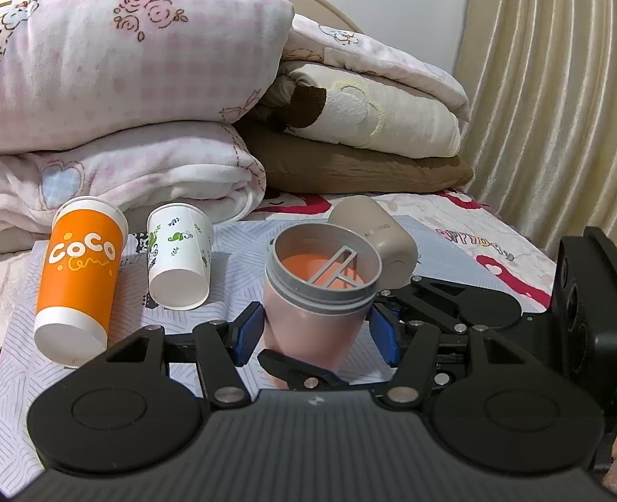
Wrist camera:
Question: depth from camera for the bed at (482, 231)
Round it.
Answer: 61 centimetres

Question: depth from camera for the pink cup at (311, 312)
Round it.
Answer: 13 centimetres

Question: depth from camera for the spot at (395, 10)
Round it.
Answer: 83 centimetres

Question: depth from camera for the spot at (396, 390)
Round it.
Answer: 6 centimetres

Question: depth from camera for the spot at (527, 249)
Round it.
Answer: 59 centimetres

